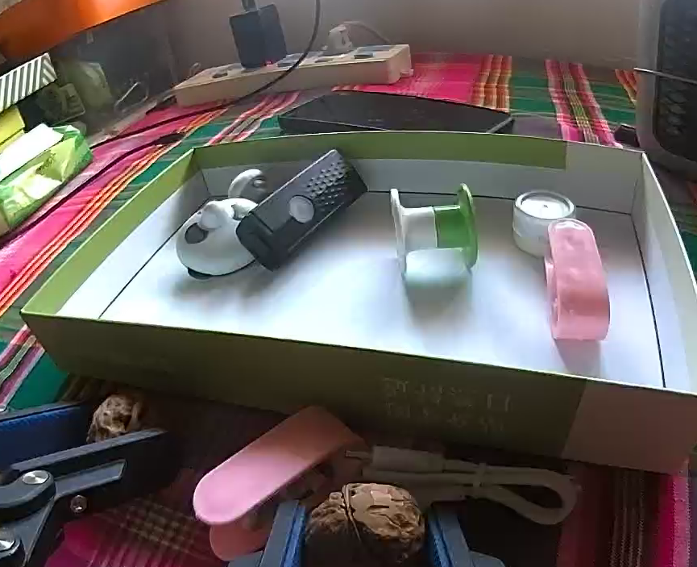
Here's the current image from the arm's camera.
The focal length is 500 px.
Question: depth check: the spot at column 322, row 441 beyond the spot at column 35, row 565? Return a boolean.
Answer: True

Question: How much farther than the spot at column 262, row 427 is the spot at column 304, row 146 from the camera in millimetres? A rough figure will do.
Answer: 102

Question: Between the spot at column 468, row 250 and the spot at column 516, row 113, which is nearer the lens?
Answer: spot at column 468, row 250

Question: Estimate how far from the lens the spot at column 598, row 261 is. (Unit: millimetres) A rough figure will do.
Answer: 155

